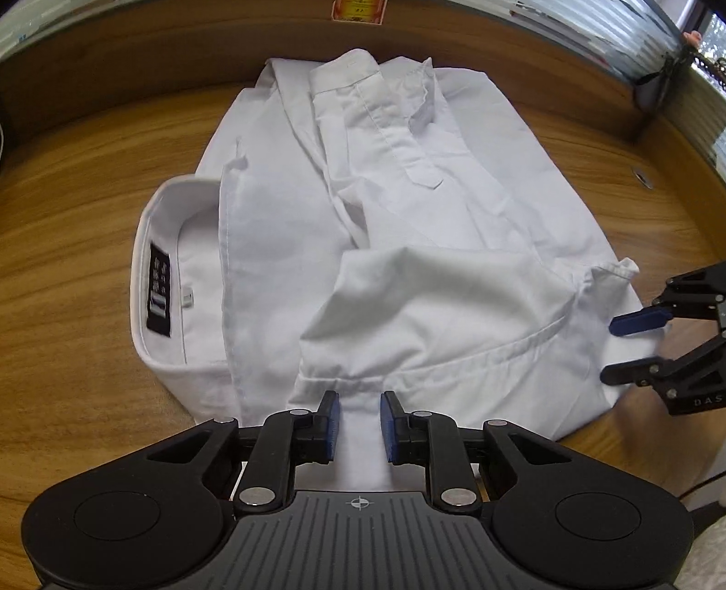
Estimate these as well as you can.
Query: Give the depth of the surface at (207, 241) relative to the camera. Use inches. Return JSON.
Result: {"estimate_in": 7.1}
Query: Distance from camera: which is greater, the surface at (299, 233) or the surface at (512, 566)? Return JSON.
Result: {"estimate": "surface at (299, 233)"}
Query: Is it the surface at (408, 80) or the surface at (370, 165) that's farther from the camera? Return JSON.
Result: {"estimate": "surface at (408, 80)"}
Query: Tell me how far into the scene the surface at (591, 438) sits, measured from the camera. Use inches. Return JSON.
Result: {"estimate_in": 6.2}
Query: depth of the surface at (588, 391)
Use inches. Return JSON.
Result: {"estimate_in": 6.4}
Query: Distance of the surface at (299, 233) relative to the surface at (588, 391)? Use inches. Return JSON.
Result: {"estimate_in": 7.3}
